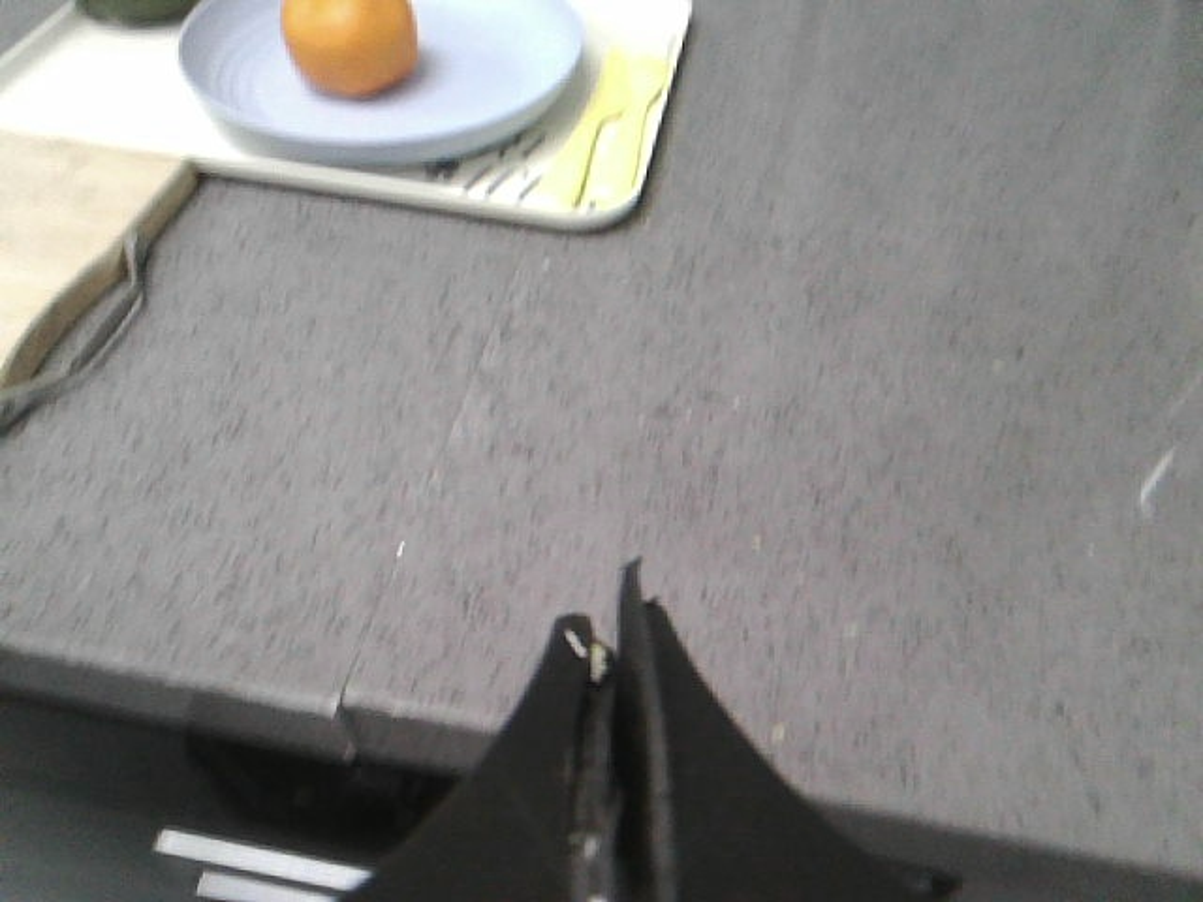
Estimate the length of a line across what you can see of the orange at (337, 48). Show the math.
Physical size ≈ 6.8 cm
Opposite edges: (288, 48), (416, 48)
Size in the image = 416 - 288 = 128 px
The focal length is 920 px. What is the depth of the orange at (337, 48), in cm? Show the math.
Depth = focal length * physical size / size in the image = 920 * 6.8 / 128 = 48.9 cm
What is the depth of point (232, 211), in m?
0.470
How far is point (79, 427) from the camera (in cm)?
37.3
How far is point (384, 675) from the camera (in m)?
0.306
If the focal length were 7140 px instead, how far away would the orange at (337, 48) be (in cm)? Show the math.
Depth = focal length * physical size / size in the image = 7140 * 6.8 / 128 = 379.3 cm
